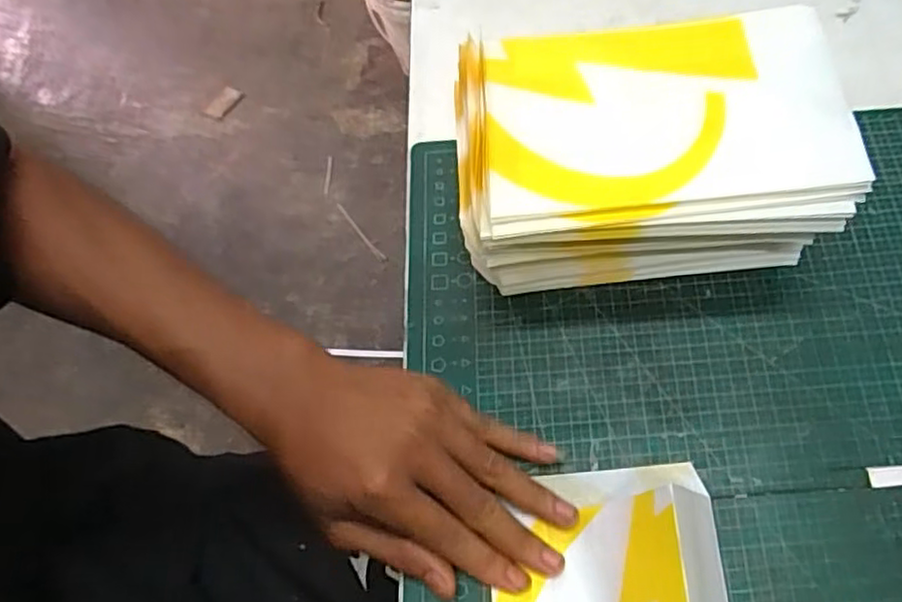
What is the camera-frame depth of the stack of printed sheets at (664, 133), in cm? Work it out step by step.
Edges: (457, 171), (860, 133)
True size parallel to the image plane ≈ 22.9 cm
Size in the image = √((860 - 457)² + (171 - 133)²) = 405 px
Focal length ≈ 650 px
Depth = focal length · true size / size in the image = 650 · 22.9 / 405 = 36.8 cm
